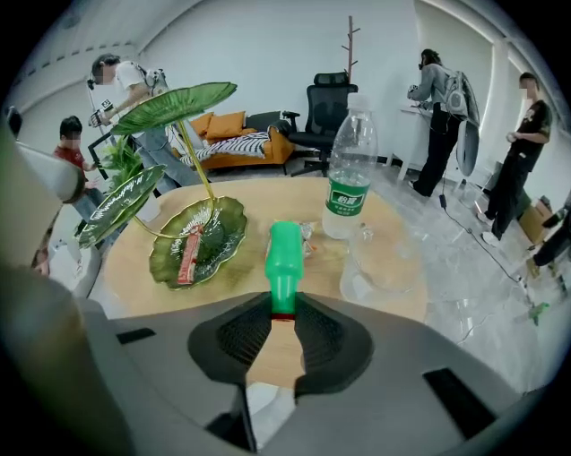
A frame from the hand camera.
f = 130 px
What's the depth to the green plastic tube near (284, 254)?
12.0 cm.
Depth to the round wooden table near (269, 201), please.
37.1 cm.
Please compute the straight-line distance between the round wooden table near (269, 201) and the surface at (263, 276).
21.6 cm.
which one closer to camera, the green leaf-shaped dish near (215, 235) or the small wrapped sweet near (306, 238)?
The small wrapped sweet.
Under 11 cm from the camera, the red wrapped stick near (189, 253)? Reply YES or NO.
NO.
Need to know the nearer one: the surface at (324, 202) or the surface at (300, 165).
The surface at (324, 202).
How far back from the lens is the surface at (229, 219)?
30.8 cm.
